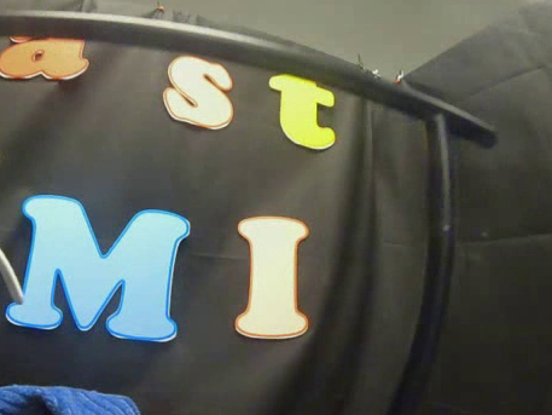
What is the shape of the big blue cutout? a capital letter M
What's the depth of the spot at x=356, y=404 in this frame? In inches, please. It's 29.6 inches away.
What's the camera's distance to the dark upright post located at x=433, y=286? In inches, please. The dark upright post located at x=433, y=286 sits about 29.8 inches away.
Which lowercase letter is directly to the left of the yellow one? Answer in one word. s
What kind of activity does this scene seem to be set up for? putting up letter cutouts
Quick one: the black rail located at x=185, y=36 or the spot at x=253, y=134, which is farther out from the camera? The spot at x=253, y=134 is the more distant one.
